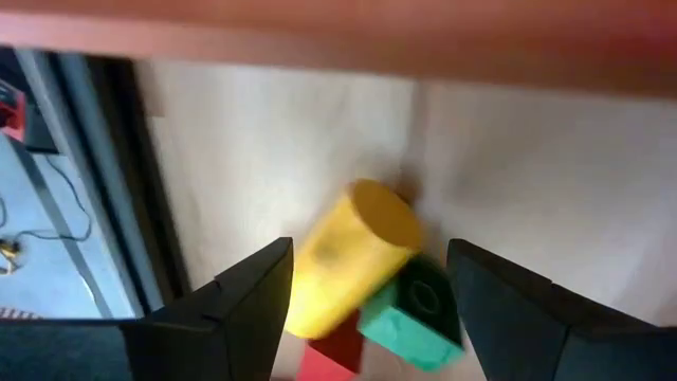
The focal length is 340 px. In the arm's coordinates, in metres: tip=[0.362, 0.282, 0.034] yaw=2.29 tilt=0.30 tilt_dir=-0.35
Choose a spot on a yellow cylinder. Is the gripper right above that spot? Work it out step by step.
Yellow cylinder: pixel (354, 249)
Going straight down, the gripper lands at: (373, 253)
Gap right in the picture ≈ -0.004 m
Gap up in the picture ≈ 0.006 m
Picture right, in the arm's axes = (cos(yaw), sin(yaw)) = (cos(2.29), sin(2.29)) = (-0.659, 0.752)
Picture up, in the arm's axes = (-sin(yaw), cos(yaw)) = (-0.752, -0.659)
Move = gap right * picture right + gap up * picture up = -0.004 * (-0.659, 0.752) + 0.006 * (-0.752, -0.659) = (-0.002, -0.007) m
Goal = tip + move = (0.362, 0.282) + (-0.002, -0.007) = (0.360, 0.275) m
Length of the move = sqrt((-0.002)^2 + (-0.007)^2) = 0.007 m
Lined up (within 0.02 m)? 0.007 < 0.02, so yes
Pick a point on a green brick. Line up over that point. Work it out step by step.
Green brick: pixel (417, 311)
Going straight down, the gripper lands at: (373, 253)
Gap right in the picture ≈ 0.016 m
Gap up in the picture ≈ -0.019 m
Picture right, in the arm's axes = (cos(yaw), sin(yaw)) = (cos(2.29), sin(2.29)) = (-0.659, 0.752)
Picture up, in the arm's axes = (-sin(yaw), cos(yaw)) = (-0.752, -0.659)
Move = gap right * picture right + gap up * picture up = 0.016 * (-0.659, 0.752) + (-0.019) * (-0.752, -0.659) = (0.004, 0.025) m
Goal = tip + move = (0.362, 0.282) + (0.004, 0.025) = (0.366, 0.307) m
Length of the move = sqrt(0.004^2 + 0.025^2) = 0.025 m
Lined up to begin with (within 0.02 m)? 0.025 >= 0.02, so no
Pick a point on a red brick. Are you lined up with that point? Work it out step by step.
Red brick: pixel (329, 355)
Going straight down, the gripper lands at: (373, 253)
Gap right in the picture ≈ -0.013 m
Gap up in the picture ≈ -0.043 m
Picture right, in the arm's axes = (cos(yaw), sin(yaw)) = (cos(2.29), sin(2.29)) = (-0.659, 0.752)
Picture up, in the arm's axes = (-sin(yaw), cos(yaw)) = (-0.752, -0.659)
Move = gap right * picture right + gap up * picture up = -0.013 * (-0.659, 0.752) + (-0.043) * (-0.752, -0.659) = (0.041, 0.019) m
Goal = tip + move = (0.362, 0.282) + (0.041, 0.019) = (0.403, 0.301) m
Length of the move = sqrt(0.041^2 + 0.019^2) = 0.045 m
Lined up (within 0.02 m)? 0.045 >= 0.02, so no
